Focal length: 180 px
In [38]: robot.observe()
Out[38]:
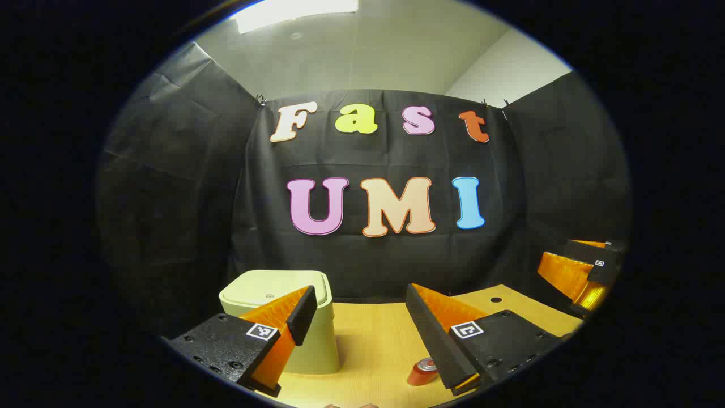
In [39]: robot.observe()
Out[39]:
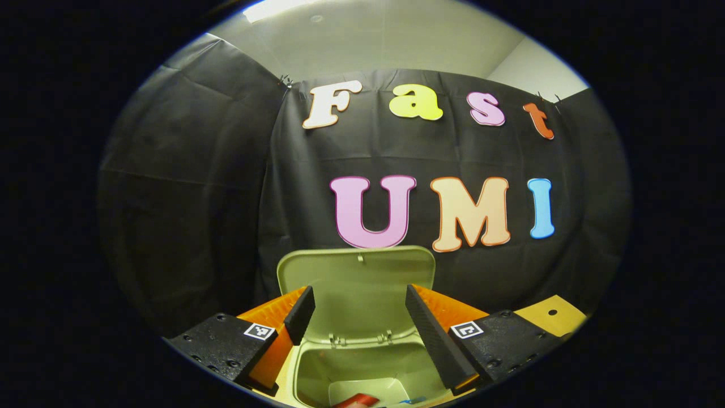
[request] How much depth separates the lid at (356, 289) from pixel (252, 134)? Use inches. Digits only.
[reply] 15
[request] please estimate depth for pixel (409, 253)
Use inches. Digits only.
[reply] 7
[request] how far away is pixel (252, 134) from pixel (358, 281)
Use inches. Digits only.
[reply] 28
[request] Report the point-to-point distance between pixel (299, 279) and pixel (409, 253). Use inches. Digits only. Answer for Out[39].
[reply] 5
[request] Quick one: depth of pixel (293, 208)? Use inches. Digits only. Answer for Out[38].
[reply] 31
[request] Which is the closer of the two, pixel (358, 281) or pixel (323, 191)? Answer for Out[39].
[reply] pixel (358, 281)
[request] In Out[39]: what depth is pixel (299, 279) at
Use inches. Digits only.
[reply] 6
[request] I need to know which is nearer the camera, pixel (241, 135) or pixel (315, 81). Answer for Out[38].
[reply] pixel (241, 135)
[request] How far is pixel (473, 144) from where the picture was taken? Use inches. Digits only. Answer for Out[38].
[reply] 31
